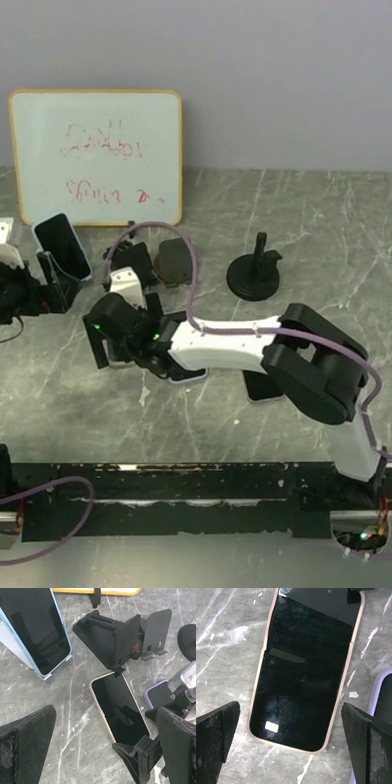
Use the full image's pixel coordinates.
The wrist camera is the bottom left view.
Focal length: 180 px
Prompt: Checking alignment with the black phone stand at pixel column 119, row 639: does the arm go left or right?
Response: right

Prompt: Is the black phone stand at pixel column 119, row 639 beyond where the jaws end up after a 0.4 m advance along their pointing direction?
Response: no

